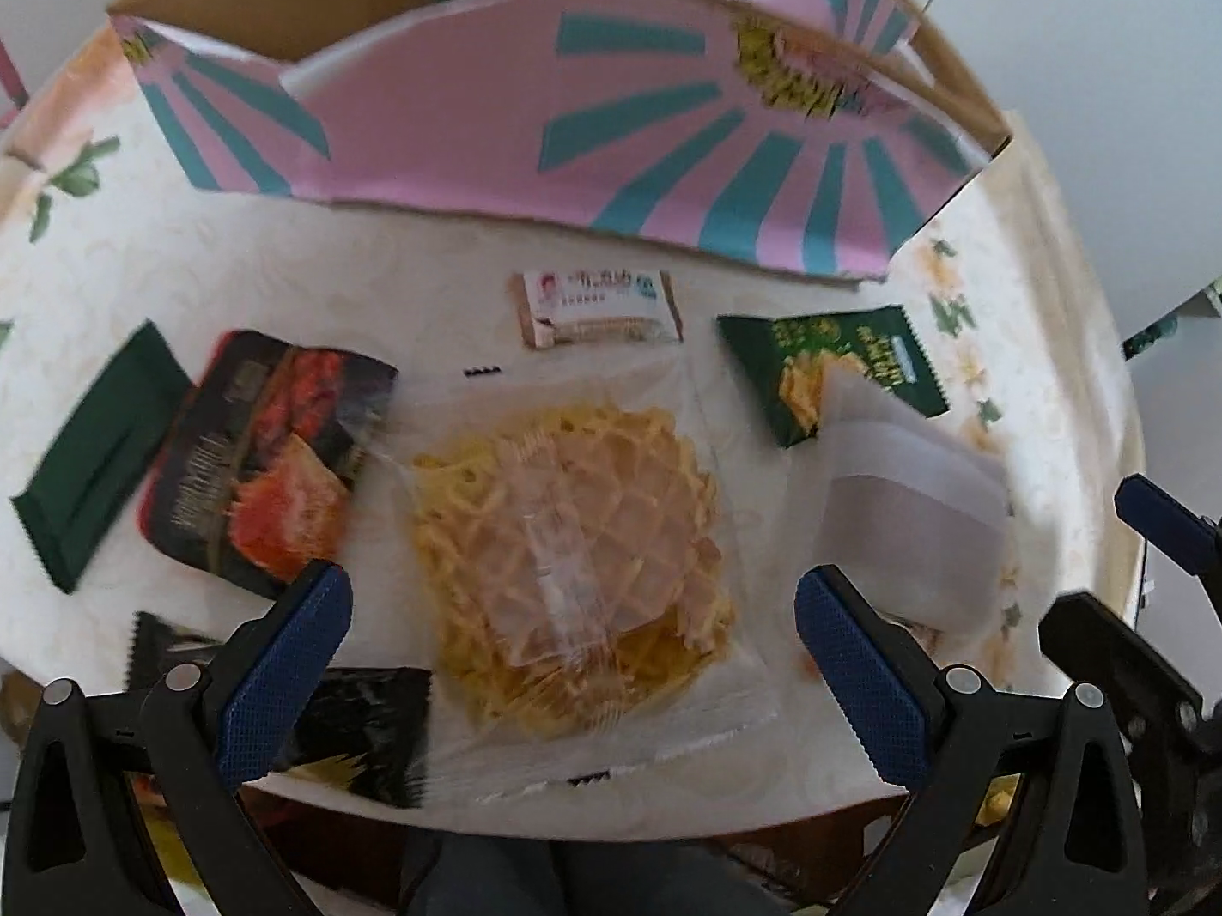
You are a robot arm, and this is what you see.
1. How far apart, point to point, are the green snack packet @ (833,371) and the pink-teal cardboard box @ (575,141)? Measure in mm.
120 mm.
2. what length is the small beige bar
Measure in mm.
55 mm.
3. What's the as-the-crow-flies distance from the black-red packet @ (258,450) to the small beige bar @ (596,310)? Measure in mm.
115 mm.
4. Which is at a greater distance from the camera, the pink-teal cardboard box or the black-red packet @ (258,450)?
The pink-teal cardboard box.
